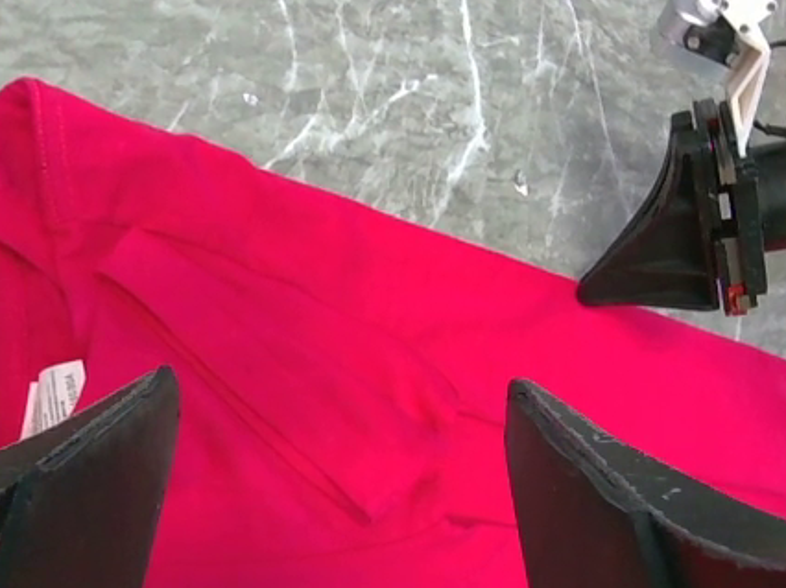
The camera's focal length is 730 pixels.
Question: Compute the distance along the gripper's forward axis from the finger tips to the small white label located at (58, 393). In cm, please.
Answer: 7.2 centimetres

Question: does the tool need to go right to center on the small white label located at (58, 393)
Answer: no

